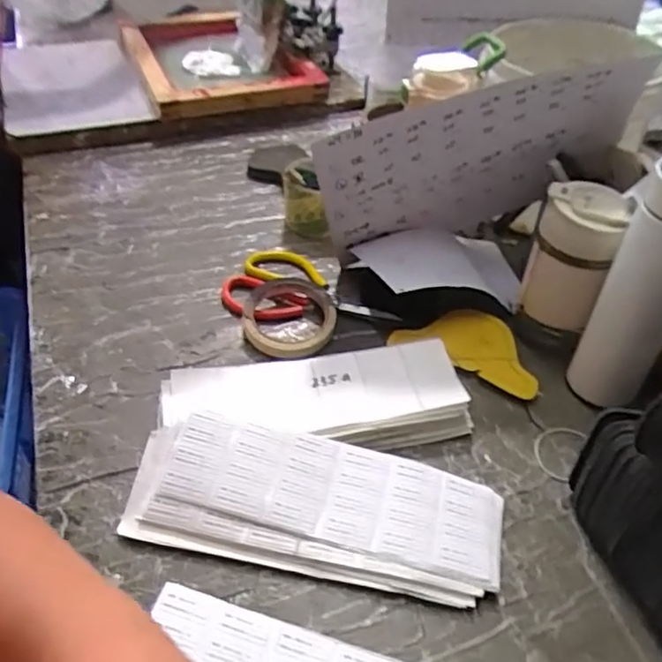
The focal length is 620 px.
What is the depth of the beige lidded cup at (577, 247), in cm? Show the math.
Endpoints: (595, 183), (549, 327)
True size: about 14.7 cm
Size in the image = sqrt((595 - 549)^2 + (327 - 183)^2) = 151 px
Depth = focal length * true size / size in the image = 620 * 14.7 / 151 = 60.4 cm
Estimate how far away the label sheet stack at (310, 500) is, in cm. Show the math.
Endpoints: (136, 471), (501, 550)
True size: about 29.0 cm
Size in the image = sqrt((501 - 136)^2 + (550 - 471)^2) = 373 px
Depth = focal length * true size / size in the image = 620 * 29.0 / 373 = 48.2 cm
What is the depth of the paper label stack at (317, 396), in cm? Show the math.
Endpoints: (162, 423), (465, 388)
True size: about 27.1 cm
Size in the image = sqrt((465 - 162)^2 + (423 - 388)^2) = 305 px
Depth = focal length * true size / size in the image = 620 * 27.1 / 305 = 55.1 cm
